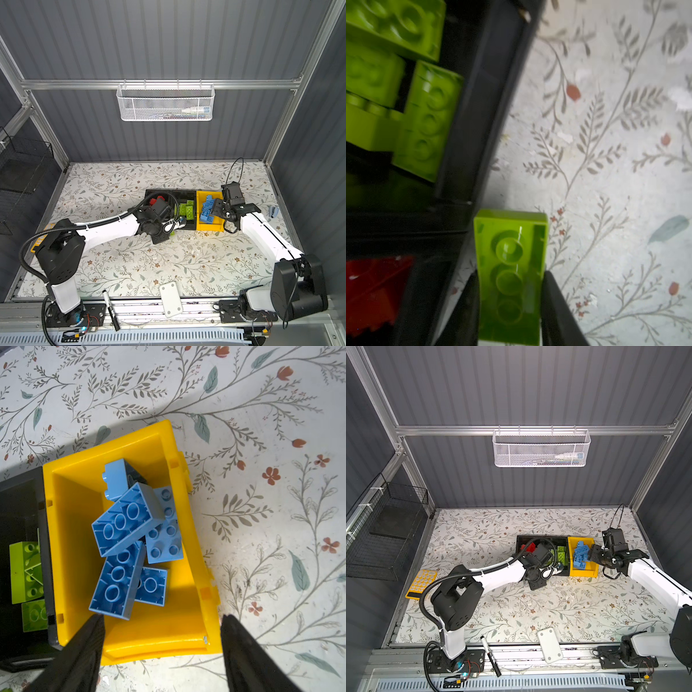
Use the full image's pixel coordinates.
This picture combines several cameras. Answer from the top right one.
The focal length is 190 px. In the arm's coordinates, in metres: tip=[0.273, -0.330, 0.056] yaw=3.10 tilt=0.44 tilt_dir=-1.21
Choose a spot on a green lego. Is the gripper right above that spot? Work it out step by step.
Green lego: pixel (510, 239)
Going straight down, the gripper lands at: (508, 282)
Error right in the picture ≈ 0.003 m
Error up in the picture ≈ 0.023 m
Picture right, in the arm's axes = (cos(yaw), sin(yaw)) = (cos(3.10), sin(3.10)) = (-0.999, 0.042)
Picture up, in the arm's axes = (-sin(yaw), cos(yaw)) = (-0.042, -0.999)
Move = error right · picture right + error up · picture up = 0.003 · (-0.999, 0.042) + 0.023 · (-0.042, -0.999) = (-0.004, -0.023) m
Goal = tip + move = (0.273, -0.330) + (-0.004, -0.023) = (0.269, -0.353) m
Distance to move = √((-0.004)² + (-0.023)²) = 0.023 m
Lined up (within 0.02 m)? 0.023 ≥ 0.02, so no
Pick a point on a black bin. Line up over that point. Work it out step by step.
Black bin: pixel (483, 104)
Going straight down, the gripper lands at: (508, 282)
Error right in the picture ≈ -0.011 m
Error up in the picture ≈ 0.081 m
Picture right, in the arm's axes = (cos(yaw), sin(yaw)) = (cos(3.10), sin(3.10)) = (-0.999, 0.042)
Picture up, in the arm's axes = (-sin(yaw), cos(yaw)) = (-0.042, -0.999)
Move = error right · picture right + error up · picture up = -0.011 · (-0.999, 0.042) + 0.081 · (-0.042, -0.999) = (0.008, -0.081) m
Goal = tip + move = (0.273, -0.330) + (0.008, -0.081) = (0.281, -0.411) m
Distance to move = √(0.008² + (-0.081)²) = 0.081 m
Lined up before the move (within 0.02 m)? 0.081 ≥ 0.02, so no
